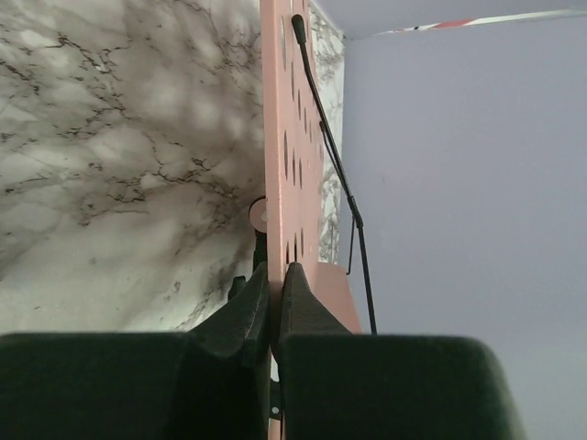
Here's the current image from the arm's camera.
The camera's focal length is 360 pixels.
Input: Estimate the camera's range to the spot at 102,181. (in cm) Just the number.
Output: 19.3
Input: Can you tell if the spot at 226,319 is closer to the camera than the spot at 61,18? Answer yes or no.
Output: yes
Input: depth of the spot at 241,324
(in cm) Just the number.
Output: 8.3
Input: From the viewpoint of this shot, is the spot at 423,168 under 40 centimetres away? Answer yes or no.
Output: no
